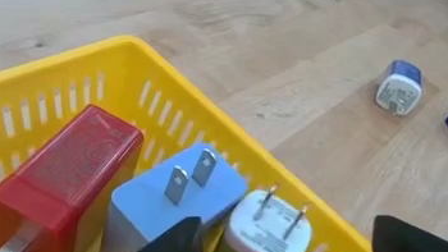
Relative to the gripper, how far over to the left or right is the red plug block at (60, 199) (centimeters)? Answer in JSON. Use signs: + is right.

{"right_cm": -7.1}

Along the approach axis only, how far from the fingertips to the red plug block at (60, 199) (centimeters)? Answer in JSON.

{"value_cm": 2.6}

